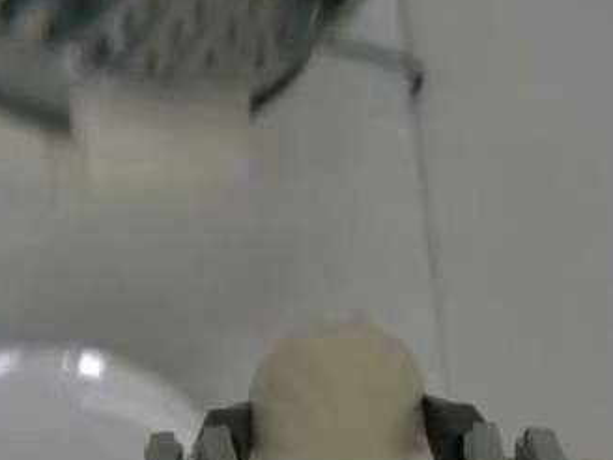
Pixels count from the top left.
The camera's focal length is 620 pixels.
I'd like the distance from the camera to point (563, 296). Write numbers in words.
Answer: Sixty-seven centimetres
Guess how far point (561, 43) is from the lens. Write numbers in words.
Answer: Seventy-seven centimetres
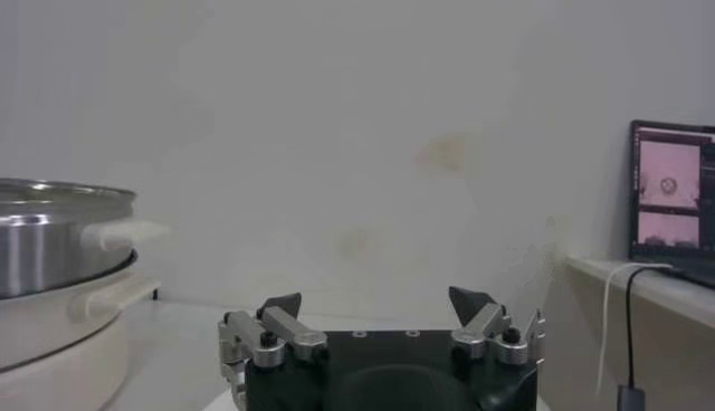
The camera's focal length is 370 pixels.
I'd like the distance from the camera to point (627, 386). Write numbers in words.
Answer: Forty-eight centimetres
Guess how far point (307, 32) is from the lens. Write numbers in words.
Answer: Sixty-seven centimetres
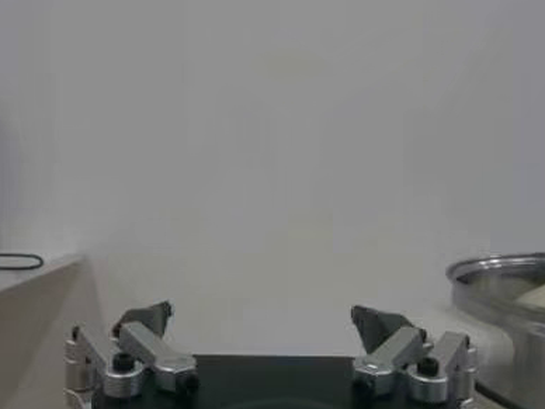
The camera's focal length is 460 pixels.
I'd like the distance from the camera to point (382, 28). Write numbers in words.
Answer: Sixty-six centimetres
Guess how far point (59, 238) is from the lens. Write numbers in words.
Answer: Seventy-two centimetres
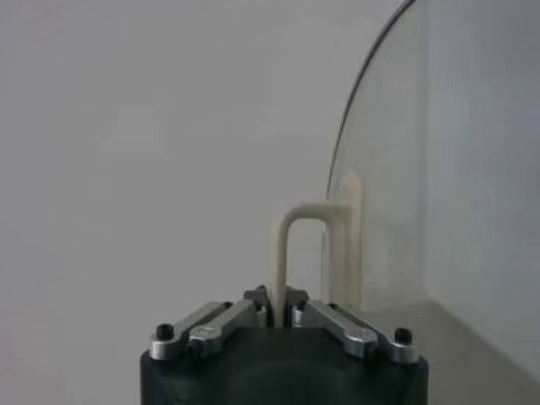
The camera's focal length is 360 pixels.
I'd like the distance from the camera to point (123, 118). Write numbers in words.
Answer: Fifty-four centimetres
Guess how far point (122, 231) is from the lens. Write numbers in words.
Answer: Fifty-seven centimetres
